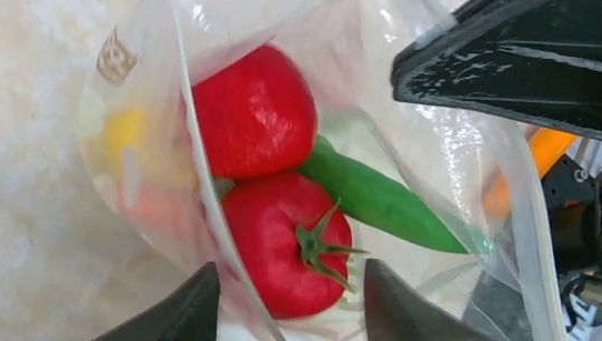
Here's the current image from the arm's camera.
The estimated depth of the spot at pixel <140, 321> from the camera is 3.6 inches.
The camera depth at the spot at pixel <141, 316> is 3.8 inches.
The distance between the lens and the spot at pixel <19, 329> is 11.6 inches.
The spot at pixel <293, 67> has a depth from the camera of 10.0 inches.
The real-world distance between the spot at pixel <140, 321> and the spot at pixel <86, 142> is approximately 11.0 inches.
The camera is separated from the spot at pixel <481, 113> by 7.4 inches.
